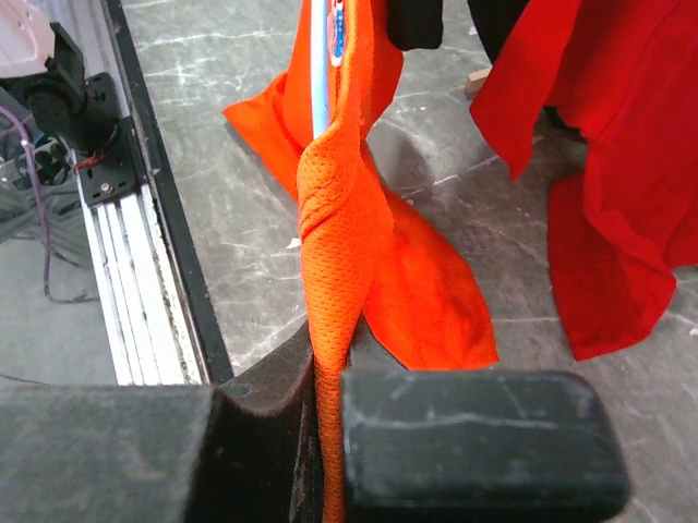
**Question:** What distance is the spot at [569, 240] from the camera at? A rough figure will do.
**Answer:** About 0.46 m.

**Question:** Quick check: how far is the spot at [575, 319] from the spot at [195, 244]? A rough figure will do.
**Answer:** About 0.43 m.

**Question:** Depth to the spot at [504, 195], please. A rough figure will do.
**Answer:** About 0.49 m.

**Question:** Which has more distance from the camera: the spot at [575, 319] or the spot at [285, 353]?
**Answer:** The spot at [575, 319].

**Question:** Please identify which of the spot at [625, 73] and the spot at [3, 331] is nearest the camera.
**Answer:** The spot at [625, 73].

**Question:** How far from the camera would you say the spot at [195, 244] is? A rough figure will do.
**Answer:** About 0.51 m.

